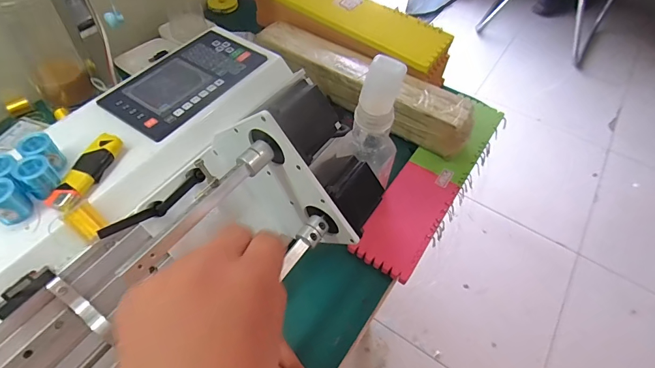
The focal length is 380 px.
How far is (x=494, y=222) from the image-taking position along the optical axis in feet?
3.810

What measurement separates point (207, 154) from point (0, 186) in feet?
0.524

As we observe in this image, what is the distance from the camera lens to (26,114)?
54.9 centimetres

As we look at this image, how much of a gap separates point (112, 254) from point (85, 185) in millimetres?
64

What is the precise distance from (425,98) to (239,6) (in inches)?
18.03

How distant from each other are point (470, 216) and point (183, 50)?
98.9 cm

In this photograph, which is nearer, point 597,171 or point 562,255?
point 562,255

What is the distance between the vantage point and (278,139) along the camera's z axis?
298 millimetres

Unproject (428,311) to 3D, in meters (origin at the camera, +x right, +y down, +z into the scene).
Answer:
(0.285, 0.360, 1.079)

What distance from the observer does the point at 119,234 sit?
1.065 ft

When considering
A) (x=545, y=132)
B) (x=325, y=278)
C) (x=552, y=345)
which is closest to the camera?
(x=325, y=278)

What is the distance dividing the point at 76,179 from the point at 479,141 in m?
0.492

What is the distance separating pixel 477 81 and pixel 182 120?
146.6 centimetres

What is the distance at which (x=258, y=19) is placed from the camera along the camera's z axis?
687 millimetres

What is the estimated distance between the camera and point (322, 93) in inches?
23.36

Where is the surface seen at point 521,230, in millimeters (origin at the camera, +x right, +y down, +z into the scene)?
(575, 138, 1132)

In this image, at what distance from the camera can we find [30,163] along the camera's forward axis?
0.313 metres

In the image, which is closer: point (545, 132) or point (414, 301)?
point (414, 301)

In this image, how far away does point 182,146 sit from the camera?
1.228 ft

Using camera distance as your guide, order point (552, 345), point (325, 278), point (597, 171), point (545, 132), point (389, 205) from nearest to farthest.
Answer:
point (325, 278) → point (389, 205) → point (552, 345) → point (597, 171) → point (545, 132)

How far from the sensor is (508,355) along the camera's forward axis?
1.012m

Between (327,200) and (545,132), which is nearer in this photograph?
(327,200)

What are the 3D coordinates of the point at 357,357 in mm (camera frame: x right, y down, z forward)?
(82, 468, 1031)
